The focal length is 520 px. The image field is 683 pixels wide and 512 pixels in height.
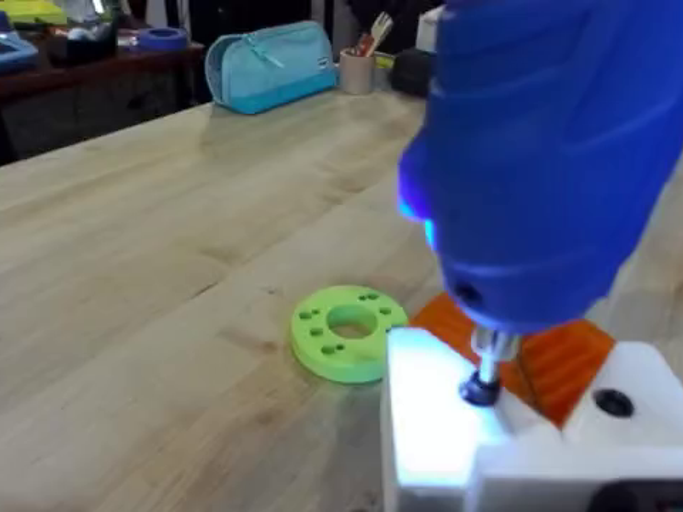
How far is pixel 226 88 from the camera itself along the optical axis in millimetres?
729

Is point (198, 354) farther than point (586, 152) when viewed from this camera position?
Yes

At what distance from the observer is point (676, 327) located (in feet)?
1.42

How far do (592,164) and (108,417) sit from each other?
334 mm

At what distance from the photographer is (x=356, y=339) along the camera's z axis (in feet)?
1.29

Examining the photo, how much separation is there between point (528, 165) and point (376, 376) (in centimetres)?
29.4

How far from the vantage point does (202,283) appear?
1.456 feet

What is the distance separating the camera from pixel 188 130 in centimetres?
70.1

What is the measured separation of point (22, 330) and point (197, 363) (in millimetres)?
134

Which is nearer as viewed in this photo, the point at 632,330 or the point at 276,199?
the point at 632,330

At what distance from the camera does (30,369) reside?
14.20 inches

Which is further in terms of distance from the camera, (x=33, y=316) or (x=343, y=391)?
(x=33, y=316)

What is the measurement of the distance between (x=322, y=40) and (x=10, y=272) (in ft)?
1.94

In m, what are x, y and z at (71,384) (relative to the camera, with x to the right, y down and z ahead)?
(-0.178, 0.085, 0.351)

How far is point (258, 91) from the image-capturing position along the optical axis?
2.473ft

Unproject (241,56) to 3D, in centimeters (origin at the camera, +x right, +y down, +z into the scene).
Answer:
(-13.7, -27.5, 72.2)

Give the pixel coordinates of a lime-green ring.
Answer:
[346,332]

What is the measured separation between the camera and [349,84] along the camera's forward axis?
85.3 centimetres
